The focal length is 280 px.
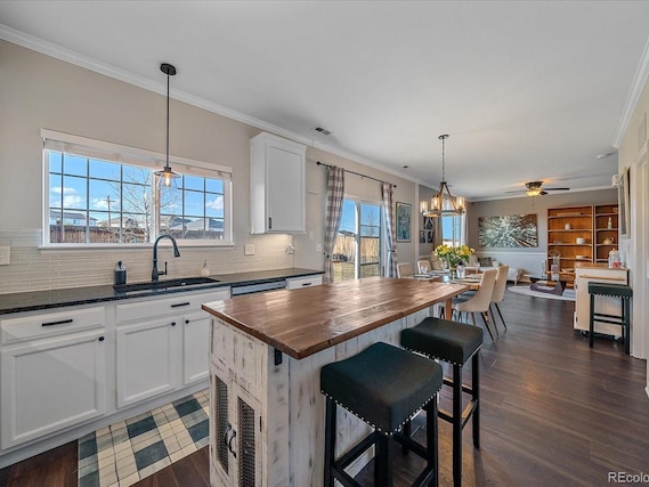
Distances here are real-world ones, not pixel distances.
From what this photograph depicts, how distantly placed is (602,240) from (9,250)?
11.1 meters

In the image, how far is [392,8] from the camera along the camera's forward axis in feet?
5.60

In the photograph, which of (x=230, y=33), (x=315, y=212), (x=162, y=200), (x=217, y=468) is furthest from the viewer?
(x=315, y=212)

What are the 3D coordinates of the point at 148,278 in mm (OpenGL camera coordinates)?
(-1588, -316, -2463)

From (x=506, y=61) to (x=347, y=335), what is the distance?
8.21 ft

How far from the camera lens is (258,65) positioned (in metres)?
2.25

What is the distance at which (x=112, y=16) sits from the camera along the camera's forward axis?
1750 mm

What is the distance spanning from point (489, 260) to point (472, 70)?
7.94 meters

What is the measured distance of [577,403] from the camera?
223 centimetres

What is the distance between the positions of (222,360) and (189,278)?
1.58 meters

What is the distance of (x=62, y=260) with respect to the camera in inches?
80.6

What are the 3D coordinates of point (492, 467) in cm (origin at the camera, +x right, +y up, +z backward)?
(95, -127, -161)

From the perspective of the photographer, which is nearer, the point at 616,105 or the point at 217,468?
the point at 217,468

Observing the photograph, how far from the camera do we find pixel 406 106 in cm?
297

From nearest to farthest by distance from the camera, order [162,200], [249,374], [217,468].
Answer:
[249,374] → [217,468] → [162,200]

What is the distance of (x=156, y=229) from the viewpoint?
2555 mm

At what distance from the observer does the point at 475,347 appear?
159cm

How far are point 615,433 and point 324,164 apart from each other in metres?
3.75

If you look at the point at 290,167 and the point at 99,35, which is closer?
the point at 99,35

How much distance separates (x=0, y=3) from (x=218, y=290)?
7.40 feet

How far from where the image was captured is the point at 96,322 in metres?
1.77

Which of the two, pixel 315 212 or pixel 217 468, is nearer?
pixel 217 468

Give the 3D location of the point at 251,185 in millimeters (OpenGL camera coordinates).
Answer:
(-846, 671, -3175)
